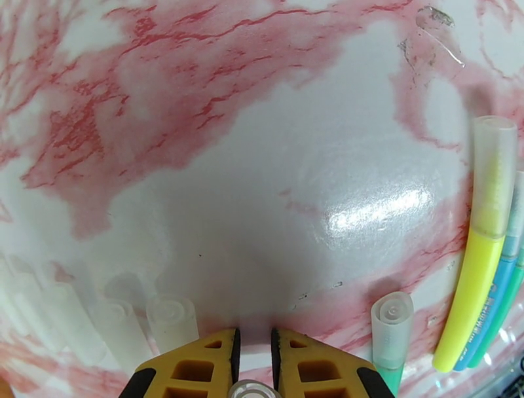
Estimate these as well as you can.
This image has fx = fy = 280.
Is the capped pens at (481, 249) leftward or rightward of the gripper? right
